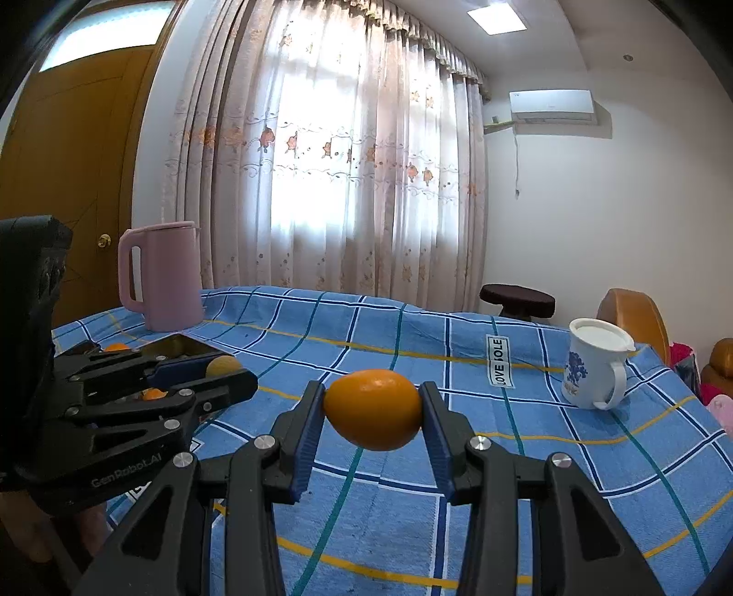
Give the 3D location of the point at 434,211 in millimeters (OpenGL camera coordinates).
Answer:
(478, 762, -1926)

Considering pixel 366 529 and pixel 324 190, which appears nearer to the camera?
pixel 366 529

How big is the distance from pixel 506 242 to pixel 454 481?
102.84 inches

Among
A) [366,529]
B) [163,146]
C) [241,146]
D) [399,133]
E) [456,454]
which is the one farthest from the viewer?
[399,133]

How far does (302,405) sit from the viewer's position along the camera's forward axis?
0.328 ft

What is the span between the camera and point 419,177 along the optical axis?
67.02 inches

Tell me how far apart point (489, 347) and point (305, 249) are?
1.155 metres

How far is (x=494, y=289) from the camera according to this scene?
197.6cm

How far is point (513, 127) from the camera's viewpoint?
192.6 centimetres

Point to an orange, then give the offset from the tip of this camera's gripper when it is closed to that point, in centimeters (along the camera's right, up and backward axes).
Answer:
[373,409], offset (0.0, 0.2, 2.9)

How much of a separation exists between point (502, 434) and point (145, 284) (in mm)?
636

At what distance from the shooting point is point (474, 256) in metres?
2.302

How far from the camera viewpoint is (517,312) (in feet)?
6.019

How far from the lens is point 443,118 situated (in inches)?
68.23

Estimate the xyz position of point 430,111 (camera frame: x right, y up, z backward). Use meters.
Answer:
(0.440, 1.483, -1.613)

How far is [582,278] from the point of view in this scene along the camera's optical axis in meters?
1.807

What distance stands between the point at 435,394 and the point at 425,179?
1.943m

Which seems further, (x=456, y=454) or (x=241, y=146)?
(x=241, y=146)
